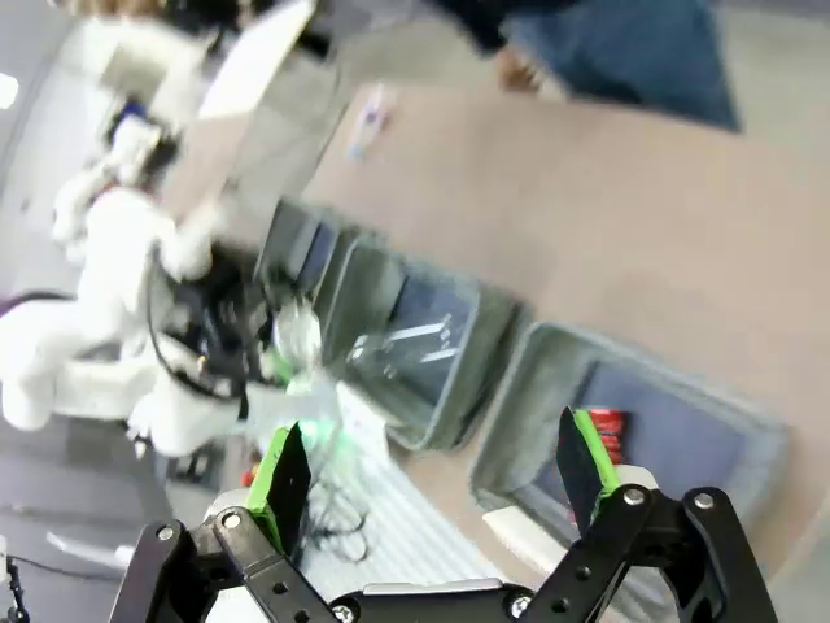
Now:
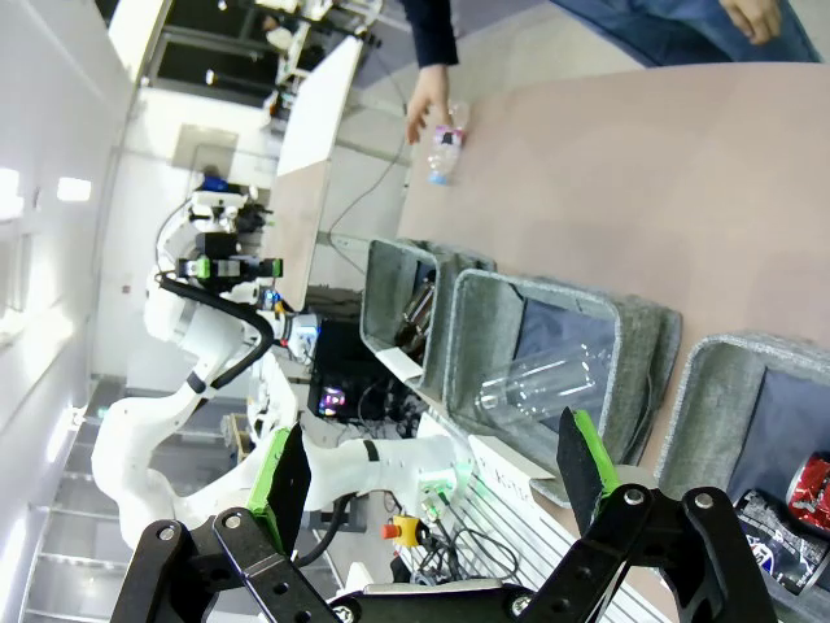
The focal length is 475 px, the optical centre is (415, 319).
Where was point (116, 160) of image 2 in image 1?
[46, 69]
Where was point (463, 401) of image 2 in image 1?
[337, 356]
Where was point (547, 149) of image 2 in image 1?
[454, 150]
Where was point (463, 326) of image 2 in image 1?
[348, 286]
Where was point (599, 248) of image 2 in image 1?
[478, 241]
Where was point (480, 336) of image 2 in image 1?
[361, 298]
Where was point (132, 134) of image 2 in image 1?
[69, 44]
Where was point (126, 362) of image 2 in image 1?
[13, 278]
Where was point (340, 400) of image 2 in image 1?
hidden
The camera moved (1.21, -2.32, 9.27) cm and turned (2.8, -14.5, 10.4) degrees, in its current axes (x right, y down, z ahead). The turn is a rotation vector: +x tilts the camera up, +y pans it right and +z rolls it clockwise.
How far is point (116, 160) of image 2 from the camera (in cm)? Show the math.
Same point in image 1: (46, 69)
Lens distortion: too large to triangulate
Depth ≈ 391.5 cm
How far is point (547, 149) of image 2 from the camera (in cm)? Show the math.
Same point in image 1: (454, 150)
Lens distortion: too large to triangulate
Depth ≈ 66.9 cm
